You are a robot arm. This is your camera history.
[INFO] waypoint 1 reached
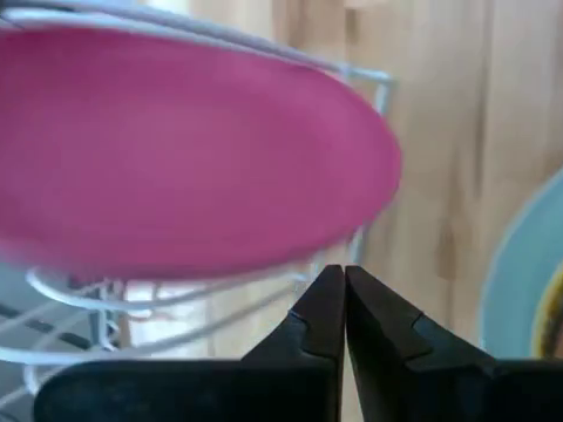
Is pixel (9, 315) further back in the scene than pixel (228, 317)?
Yes.

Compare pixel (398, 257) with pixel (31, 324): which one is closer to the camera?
Pixel (398, 257).

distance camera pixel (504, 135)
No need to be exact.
Approx. 21 centimeters.

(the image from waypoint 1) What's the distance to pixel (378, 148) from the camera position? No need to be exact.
Approx. 17 centimeters.

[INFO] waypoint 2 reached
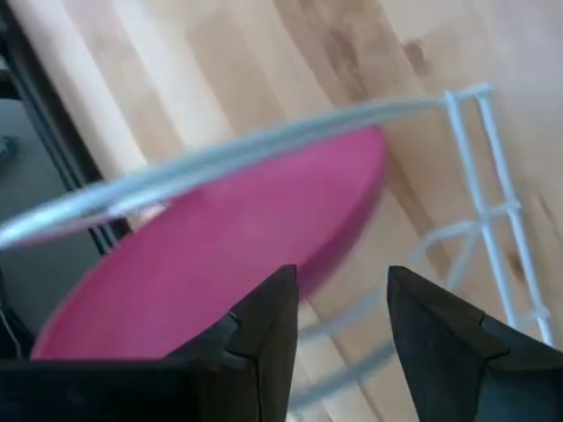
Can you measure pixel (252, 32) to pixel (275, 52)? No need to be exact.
Approx. 2 centimeters.

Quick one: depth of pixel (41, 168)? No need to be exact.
Approx. 165 centimeters.

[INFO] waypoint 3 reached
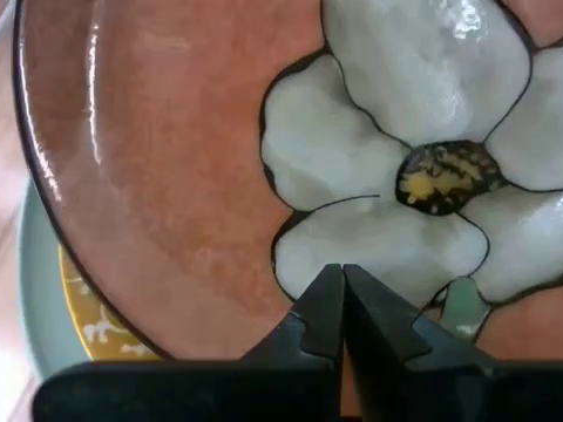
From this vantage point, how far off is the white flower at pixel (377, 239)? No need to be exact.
Approx. 11 centimeters.

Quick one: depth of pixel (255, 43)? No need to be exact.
Approx. 13 centimeters.

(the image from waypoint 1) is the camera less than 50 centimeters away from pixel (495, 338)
Yes.

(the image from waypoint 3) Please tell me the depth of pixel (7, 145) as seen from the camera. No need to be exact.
Approx. 21 centimeters.

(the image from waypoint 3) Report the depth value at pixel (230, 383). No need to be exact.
Approx. 3 centimeters.

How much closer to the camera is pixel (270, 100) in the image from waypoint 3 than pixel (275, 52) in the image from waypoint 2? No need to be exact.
14 centimeters.

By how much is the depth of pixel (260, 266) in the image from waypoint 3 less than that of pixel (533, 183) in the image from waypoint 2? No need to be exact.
9 centimeters.

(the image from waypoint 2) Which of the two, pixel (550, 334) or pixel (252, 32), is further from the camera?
Pixel (252, 32).

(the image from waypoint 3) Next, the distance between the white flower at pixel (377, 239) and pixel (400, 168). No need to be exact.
Approx. 2 centimeters.

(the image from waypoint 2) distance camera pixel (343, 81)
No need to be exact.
Approx. 25 centimeters.

